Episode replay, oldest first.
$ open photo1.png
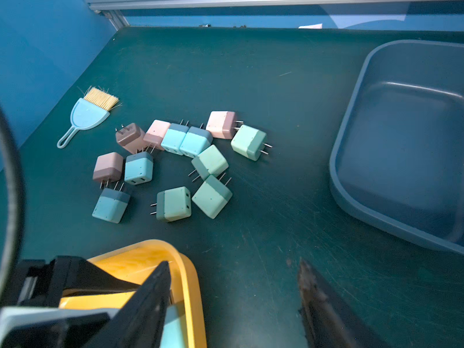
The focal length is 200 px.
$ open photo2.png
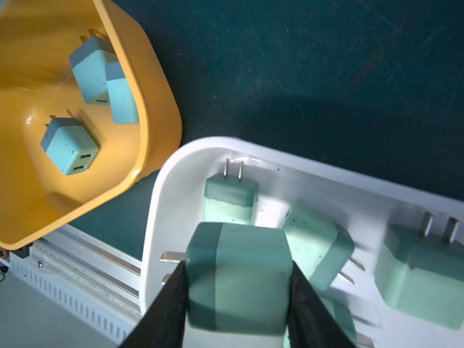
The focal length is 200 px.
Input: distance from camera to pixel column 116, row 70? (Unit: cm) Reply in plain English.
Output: Pixel column 116, row 70 sits 15.0 cm from the camera.
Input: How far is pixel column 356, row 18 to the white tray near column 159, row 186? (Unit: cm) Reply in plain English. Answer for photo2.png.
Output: distance from pixel column 356, row 18 to the white tray near column 159, row 186 is roughly 17.5 cm
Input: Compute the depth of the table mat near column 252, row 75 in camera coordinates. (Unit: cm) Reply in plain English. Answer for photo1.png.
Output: The camera is separated from the table mat near column 252, row 75 by 40.4 cm.
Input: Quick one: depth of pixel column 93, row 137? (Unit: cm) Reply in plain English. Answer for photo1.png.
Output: Pixel column 93, row 137 appears at a camera distance of 43.3 cm.
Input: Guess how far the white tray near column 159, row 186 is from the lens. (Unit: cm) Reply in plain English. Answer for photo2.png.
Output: Seen from the camera, the white tray near column 159, row 186 lies at a depth of 12.8 cm.
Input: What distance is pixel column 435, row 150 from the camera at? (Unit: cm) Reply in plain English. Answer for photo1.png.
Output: The z-distance from the camera to pixel column 435, row 150 is 26.6 cm.
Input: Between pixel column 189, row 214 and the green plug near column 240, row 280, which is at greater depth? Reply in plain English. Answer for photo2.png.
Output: Between pixel column 189, row 214 and the green plug near column 240, row 280, the more distant from the lens is pixel column 189, row 214.
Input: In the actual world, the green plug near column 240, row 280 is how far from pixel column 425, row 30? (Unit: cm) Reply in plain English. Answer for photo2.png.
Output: From the green plug near column 240, row 280 to pixel column 425, row 30 it is 18.2 cm.
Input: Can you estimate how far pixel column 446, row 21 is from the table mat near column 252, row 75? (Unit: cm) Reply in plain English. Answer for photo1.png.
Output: Going straight from the table mat near column 252, row 75 to pixel column 446, row 21 covers 33.2 cm.
